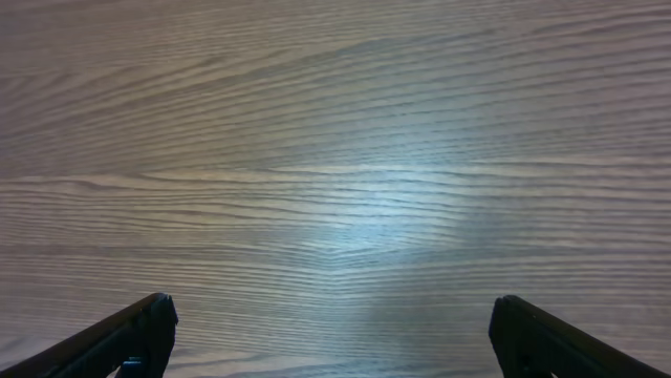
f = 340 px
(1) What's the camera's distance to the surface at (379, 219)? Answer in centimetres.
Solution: 29.2 centimetres
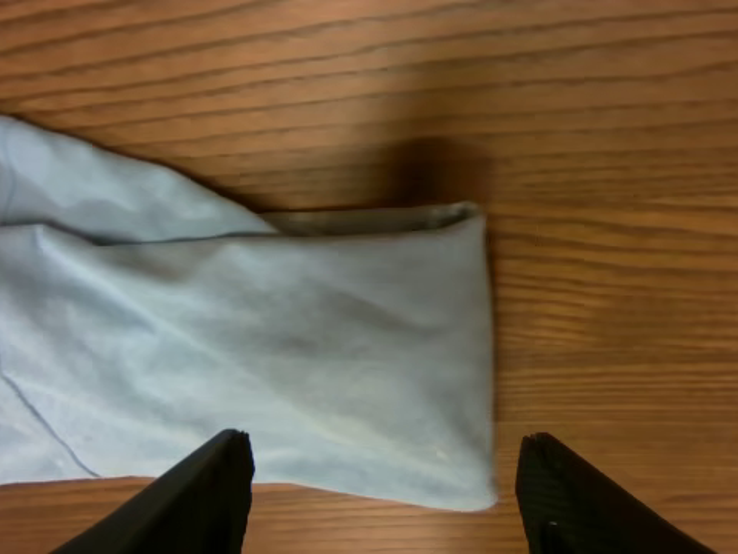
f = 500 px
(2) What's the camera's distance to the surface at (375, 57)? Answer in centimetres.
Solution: 18.2 centimetres
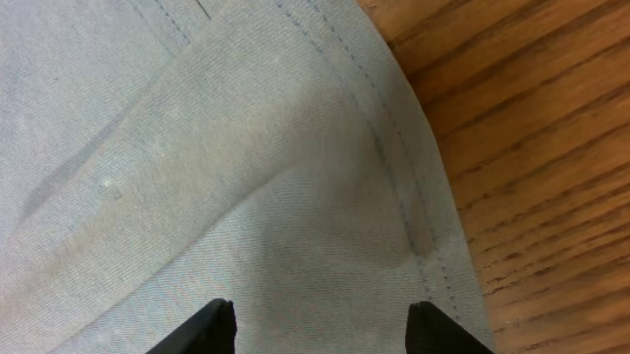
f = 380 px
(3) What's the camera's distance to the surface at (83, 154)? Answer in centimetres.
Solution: 12.5 centimetres
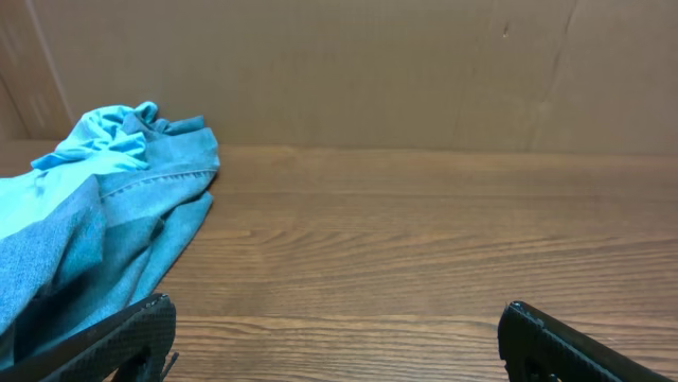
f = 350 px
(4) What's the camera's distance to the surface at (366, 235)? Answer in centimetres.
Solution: 40.0 centimetres
